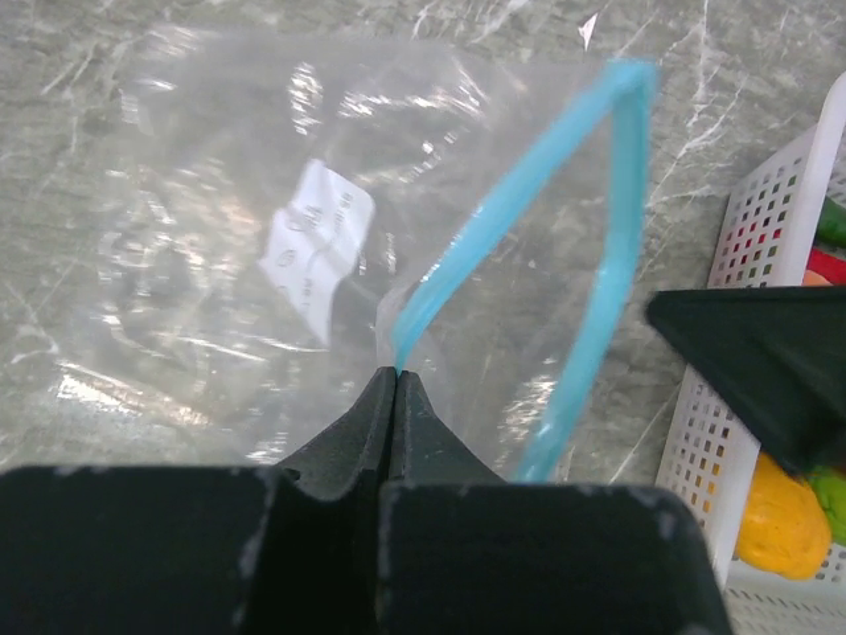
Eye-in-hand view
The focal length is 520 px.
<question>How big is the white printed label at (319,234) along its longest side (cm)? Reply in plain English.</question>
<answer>It's 8.3 centimetres long.</answer>
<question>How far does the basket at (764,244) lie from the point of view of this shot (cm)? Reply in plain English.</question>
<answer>Maybe 29.4 centimetres.</answer>
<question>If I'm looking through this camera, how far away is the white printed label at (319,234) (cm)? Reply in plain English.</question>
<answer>Roughly 31.2 centimetres from the viewpoint.</answer>
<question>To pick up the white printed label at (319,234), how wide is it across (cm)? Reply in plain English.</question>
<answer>It's about 5.3 centimetres across.</answer>
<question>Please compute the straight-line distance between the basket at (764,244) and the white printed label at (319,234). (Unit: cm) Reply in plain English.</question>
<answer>Approximately 25.9 centimetres.</answer>
